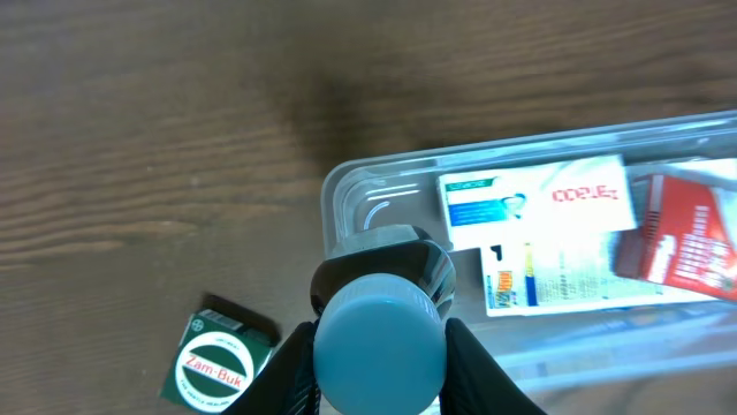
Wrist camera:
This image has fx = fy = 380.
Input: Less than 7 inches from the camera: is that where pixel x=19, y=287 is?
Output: No.
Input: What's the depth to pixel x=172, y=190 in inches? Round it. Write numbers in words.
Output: Twelve inches.
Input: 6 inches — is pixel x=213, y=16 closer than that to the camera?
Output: No.
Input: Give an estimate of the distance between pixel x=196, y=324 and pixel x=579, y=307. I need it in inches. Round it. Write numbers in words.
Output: Eleven inches.
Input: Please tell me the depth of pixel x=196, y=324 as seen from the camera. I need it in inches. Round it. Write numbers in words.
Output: Eleven inches.
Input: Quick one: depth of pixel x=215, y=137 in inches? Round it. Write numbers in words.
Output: Twelve inches.
